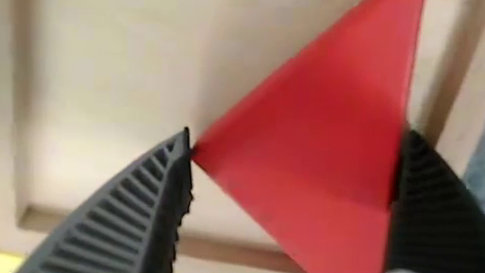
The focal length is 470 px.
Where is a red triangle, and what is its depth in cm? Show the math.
Position in the image: (303, 152)
Opposite edges: (230, 110), (400, 137)
Apparent size = √((400 − 230)² + (137 − 110)²) = 172 px
Physical size ≈ 3.8 cm
Depth = focal length × physical size ÷ apparent size = 470 × 3.8 ÷ 172 = 10.4 cm
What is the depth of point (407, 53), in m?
0.095
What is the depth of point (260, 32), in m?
0.107
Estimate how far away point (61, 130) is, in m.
0.118
